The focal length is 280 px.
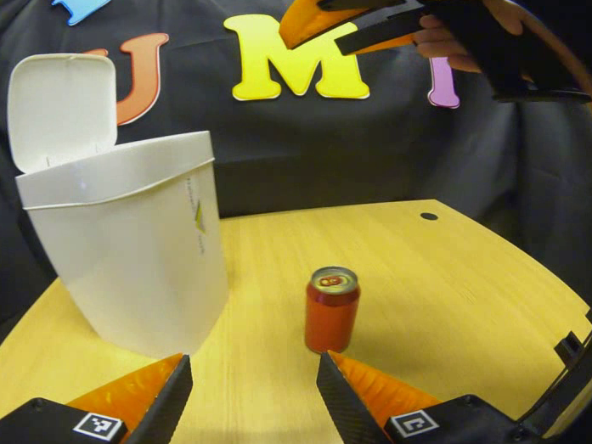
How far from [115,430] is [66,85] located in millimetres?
416

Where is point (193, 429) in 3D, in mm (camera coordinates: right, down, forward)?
(-96, 237, 183)

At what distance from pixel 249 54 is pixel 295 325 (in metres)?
0.645

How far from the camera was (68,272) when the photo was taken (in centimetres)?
22.6

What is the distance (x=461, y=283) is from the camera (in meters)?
0.413

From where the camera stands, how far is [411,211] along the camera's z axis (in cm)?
74.3

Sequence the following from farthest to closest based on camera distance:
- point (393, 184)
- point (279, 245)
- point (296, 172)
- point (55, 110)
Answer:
point (393, 184), point (296, 172), point (279, 245), point (55, 110)

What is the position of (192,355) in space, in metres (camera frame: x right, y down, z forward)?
(-0.127, 0.190, 0.286)

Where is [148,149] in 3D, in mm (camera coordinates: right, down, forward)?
(-117, -71, 192)

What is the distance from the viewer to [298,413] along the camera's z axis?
0.213m

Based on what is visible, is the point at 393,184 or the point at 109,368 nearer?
the point at 109,368

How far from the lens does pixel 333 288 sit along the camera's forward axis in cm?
26.8

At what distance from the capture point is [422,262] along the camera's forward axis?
486 millimetres

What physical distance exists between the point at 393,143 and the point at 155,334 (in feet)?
2.416

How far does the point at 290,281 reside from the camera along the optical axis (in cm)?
44.9

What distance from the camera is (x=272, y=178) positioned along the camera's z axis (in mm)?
673

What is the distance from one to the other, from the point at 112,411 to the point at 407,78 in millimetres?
888

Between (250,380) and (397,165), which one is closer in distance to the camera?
(250,380)

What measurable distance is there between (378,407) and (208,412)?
228mm

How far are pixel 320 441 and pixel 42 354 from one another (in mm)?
418

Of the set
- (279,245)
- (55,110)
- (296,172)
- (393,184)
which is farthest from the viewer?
(393,184)

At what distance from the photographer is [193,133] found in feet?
0.874

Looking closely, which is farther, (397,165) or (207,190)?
(397,165)
